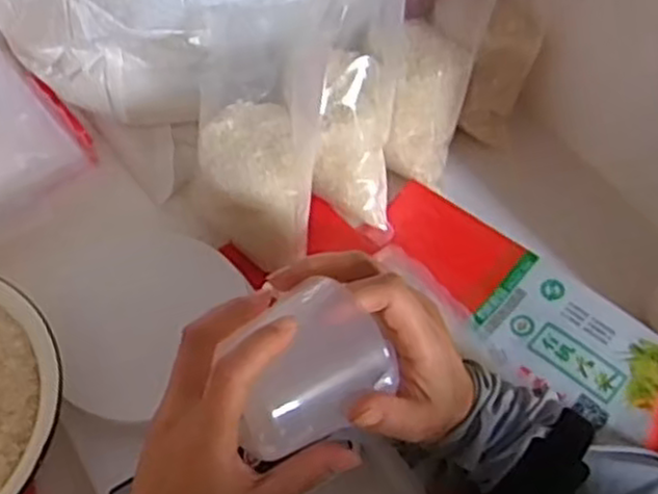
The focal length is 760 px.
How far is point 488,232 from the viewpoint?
574 mm

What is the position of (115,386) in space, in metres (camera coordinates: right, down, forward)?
(-0.172, 0.112, 0.598)

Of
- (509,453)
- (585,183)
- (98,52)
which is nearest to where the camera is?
(509,453)

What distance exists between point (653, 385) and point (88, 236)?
42.2cm

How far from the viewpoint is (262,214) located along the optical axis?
0.51 m

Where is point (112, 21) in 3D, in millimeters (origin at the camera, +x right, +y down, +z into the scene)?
(-144, -149, 508)

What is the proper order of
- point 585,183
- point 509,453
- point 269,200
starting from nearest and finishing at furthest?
point 509,453, point 269,200, point 585,183

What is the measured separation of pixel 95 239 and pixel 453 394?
0.33m

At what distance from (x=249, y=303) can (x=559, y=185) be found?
0.37 metres

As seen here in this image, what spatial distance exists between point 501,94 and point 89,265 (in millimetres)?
353

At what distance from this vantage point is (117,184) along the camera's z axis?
1.955 feet

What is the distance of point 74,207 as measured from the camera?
0.59 meters

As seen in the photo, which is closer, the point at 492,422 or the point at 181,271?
the point at 492,422

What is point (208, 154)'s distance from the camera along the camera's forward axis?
0.51m

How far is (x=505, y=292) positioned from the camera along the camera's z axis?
542 millimetres

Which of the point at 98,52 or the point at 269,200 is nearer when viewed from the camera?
the point at 269,200

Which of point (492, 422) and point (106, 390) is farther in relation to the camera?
point (106, 390)

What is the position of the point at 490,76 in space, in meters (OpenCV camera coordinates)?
(0.125, -0.132, 0.617)

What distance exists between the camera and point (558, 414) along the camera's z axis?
441mm

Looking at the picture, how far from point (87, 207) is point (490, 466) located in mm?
360

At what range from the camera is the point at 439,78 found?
1.841ft

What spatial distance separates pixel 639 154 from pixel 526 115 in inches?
4.42

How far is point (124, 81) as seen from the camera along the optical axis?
1.910 ft
